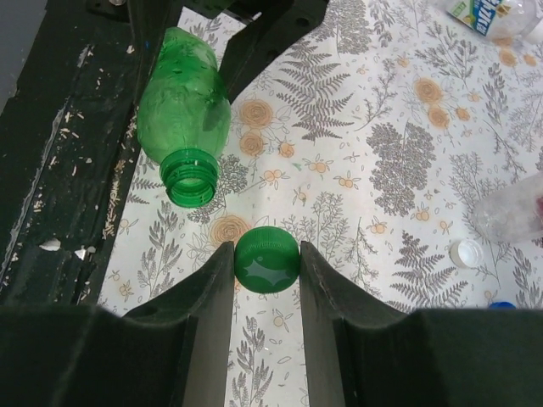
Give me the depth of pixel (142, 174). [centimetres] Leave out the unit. 34.5
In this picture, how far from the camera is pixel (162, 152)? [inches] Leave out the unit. 7.3
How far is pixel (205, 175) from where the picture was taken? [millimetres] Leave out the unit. 175
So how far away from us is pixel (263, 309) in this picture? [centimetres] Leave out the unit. 32.2
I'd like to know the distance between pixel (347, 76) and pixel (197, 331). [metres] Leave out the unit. 0.426
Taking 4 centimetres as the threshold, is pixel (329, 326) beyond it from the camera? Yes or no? Yes.
